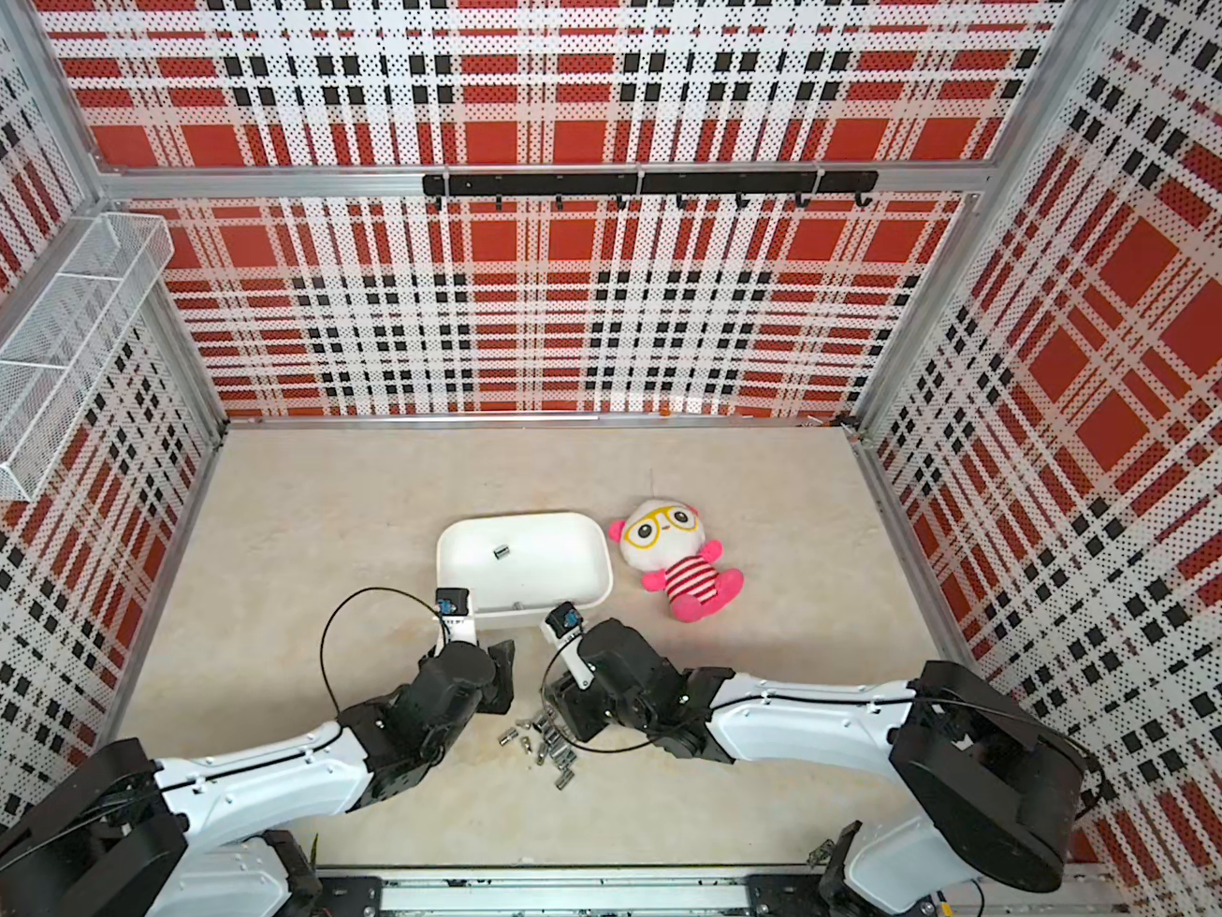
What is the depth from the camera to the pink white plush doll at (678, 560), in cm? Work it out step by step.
Actual span ≈ 19.2 cm
Opposite edges: (637, 504), (719, 615)
Apparent span = √((719 - 637)² + (615 - 504)²) = 138 px
Focal length ≈ 690 px
Depth = focal length × actual span / apparent span = 690 × 19.2 / 138 = 96.0 cm
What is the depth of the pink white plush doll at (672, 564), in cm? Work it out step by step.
Actual span ≈ 11.5 cm
Opposite edges: (641, 587), (704, 541)
Apparent span = √((704 - 641)² + (587 - 541)²) = 78 px
Depth = focal length × actual span / apparent span = 690 × 11.5 / 78 = 101.7 cm
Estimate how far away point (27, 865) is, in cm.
43.5
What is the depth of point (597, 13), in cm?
78.0
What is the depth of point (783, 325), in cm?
113.6
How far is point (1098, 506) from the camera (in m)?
0.78
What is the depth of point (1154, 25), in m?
0.72
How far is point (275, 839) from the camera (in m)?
0.67
